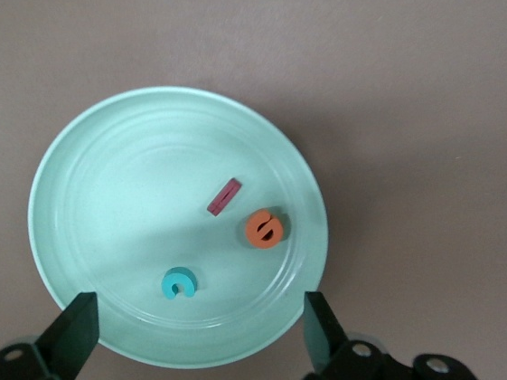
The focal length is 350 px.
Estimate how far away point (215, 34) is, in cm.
22.5
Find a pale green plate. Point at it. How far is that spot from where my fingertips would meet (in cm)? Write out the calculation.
Where the fingertips would meet: pixel (202, 299), depth: about 16.4 cm
Pale green plate: pixel (94, 173), depth: about 23.8 cm
Ahead = object depth - fingertip depth = 23.8 - 16.4 = 7.4 cm
Right of the fingertips: about -7.8 cm
Down from the fingertips: about -5.8 cm
Distance = sqrt(ahead^2 + right^2 + down^2) = sqrt(7.4^2 + (-7.8)^2 + (-5.8)^2) = 12.2 cm
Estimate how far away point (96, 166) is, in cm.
23.7
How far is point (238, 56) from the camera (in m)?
0.227
